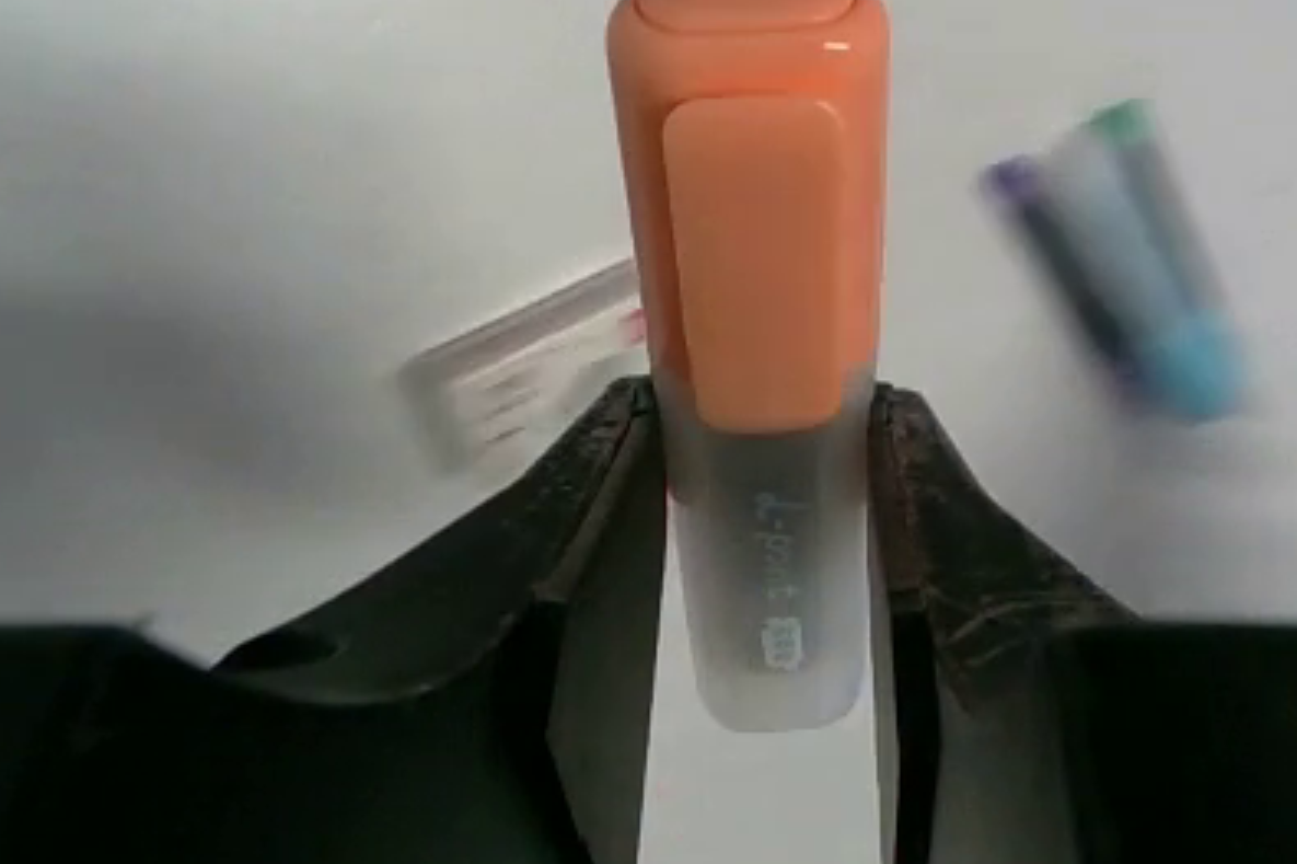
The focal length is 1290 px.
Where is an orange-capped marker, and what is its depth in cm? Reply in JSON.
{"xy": [750, 67], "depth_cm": 10.5}
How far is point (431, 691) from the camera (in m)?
0.06
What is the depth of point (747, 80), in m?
0.11
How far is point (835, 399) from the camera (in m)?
0.13
